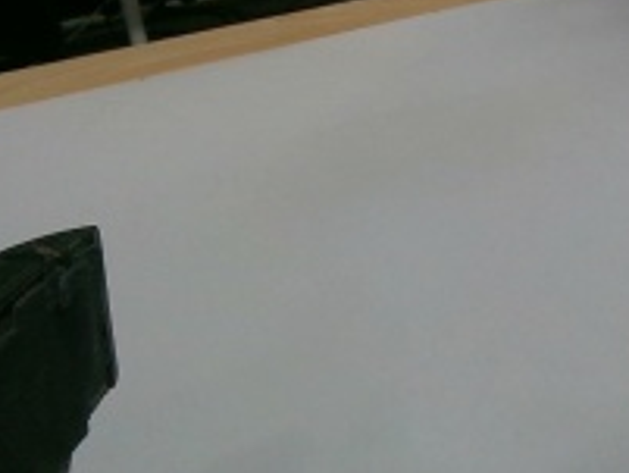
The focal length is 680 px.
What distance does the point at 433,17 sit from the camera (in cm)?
45.0

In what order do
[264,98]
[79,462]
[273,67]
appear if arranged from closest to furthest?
1. [79,462]
2. [264,98]
3. [273,67]

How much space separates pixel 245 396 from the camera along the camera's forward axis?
8.65 inches

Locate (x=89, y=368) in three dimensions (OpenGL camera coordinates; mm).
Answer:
(-27, -16, -85)

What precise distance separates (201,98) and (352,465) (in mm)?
240

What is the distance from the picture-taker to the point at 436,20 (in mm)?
446

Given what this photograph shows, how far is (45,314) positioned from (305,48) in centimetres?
36.6

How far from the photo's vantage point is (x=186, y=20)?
209.7 centimetres

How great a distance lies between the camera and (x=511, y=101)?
14.03 inches

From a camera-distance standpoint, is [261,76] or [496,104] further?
[261,76]

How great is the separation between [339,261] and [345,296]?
20 millimetres

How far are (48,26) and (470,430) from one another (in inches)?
64.55

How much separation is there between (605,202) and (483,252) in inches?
2.59

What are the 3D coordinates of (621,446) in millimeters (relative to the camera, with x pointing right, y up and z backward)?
(91, -62, -193)

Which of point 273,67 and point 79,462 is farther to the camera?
point 273,67

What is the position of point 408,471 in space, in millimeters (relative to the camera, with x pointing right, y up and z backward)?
(27, -67, -194)

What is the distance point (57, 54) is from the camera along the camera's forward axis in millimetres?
1646

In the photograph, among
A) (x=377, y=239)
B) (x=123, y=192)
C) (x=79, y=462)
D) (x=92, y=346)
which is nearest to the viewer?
(x=92, y=346)

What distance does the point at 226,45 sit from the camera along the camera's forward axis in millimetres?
479

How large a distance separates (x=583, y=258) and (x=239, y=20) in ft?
6.446

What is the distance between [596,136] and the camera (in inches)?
12.76

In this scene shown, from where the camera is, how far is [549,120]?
0.339 meters

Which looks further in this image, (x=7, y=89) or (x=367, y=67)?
(x=7, y=89)
